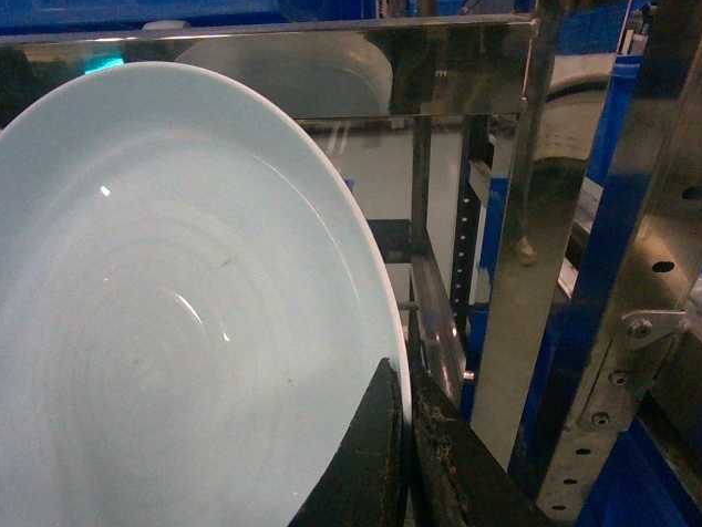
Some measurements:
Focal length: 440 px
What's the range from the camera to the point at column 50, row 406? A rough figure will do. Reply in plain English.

I'd say 0.15 m.

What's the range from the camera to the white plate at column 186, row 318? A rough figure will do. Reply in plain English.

I'd say 0.13 m.

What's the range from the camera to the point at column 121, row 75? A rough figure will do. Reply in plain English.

I'd say 0.12 m.

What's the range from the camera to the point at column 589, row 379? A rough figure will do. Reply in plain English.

I'd say 0.33 m.

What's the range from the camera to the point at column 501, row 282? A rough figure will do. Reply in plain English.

I'd say 0.25 m.

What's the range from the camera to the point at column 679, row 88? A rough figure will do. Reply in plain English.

I'd say 0.22 m.

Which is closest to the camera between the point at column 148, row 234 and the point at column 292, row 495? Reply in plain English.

Should be the point at column 292, row 495.

